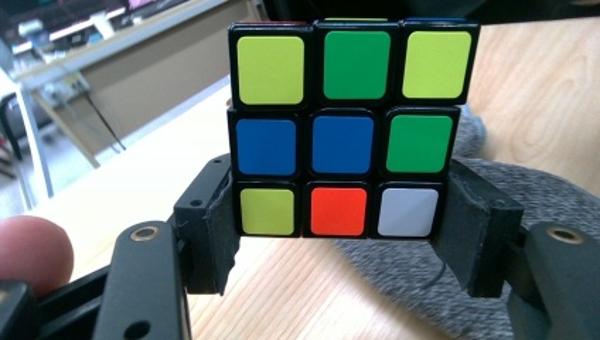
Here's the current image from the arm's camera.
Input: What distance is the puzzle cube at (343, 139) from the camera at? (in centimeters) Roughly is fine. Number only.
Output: 8
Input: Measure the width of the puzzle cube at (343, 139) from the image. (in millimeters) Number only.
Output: 59
